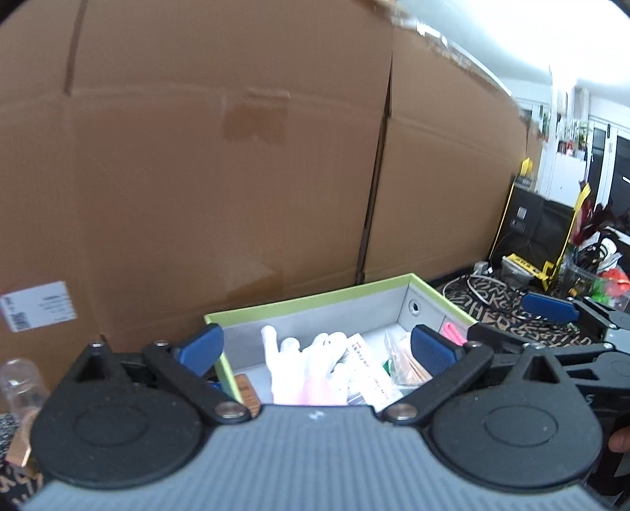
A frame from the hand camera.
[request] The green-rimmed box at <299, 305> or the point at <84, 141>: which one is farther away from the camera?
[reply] the green-rimmed box at <299, 305>
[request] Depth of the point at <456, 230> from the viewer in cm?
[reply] 54.2 centimeters
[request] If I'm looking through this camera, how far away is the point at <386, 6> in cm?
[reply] 25.5 centimeters
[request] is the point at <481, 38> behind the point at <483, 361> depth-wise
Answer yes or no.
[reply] yes
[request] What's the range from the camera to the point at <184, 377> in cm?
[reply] 7.3 centimeters
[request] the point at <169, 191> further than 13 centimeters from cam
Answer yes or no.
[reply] yes
